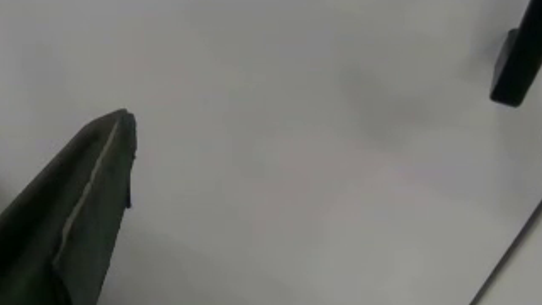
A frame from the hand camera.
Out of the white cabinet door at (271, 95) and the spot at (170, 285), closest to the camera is the white cabinet door at (271, 95).
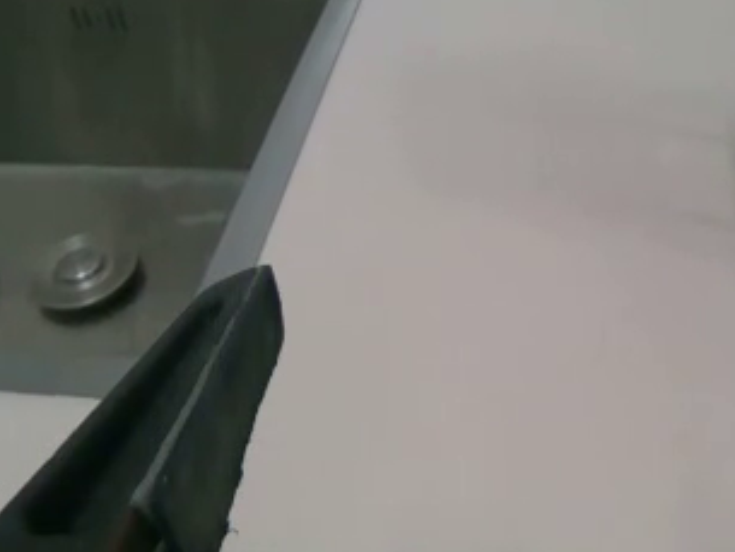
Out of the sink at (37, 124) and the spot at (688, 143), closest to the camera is the spot at (688, 143).
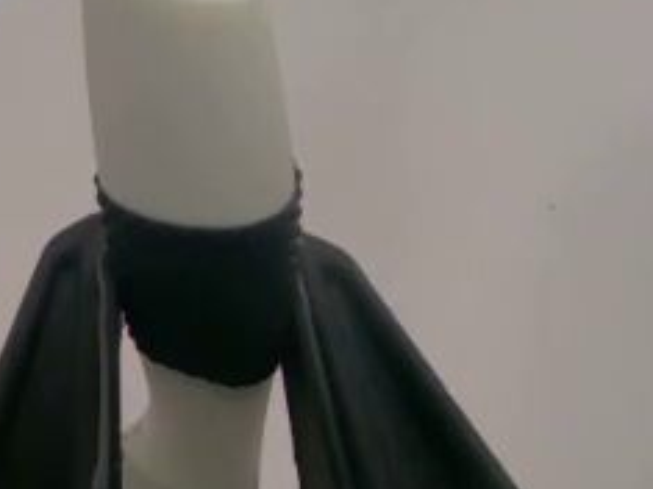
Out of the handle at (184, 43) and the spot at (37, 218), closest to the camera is the handle at (184, 43).
